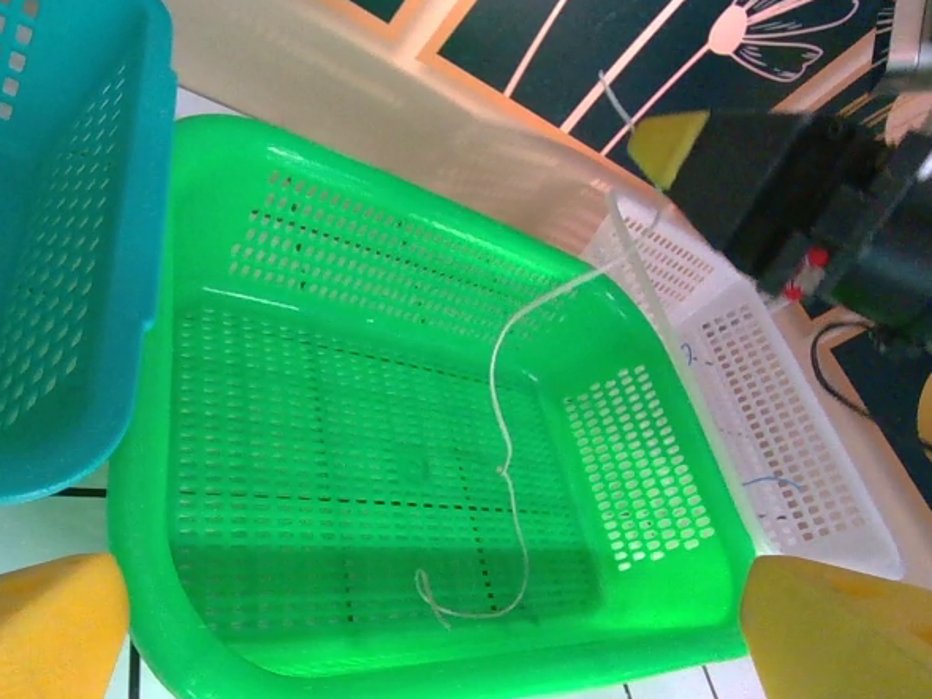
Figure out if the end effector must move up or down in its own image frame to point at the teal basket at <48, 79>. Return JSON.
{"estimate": "up"}
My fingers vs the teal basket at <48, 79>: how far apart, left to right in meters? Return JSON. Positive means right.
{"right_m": -0.185}
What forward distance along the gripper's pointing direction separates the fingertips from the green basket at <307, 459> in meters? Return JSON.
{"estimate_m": 0.207}
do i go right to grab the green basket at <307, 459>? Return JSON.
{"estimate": false}
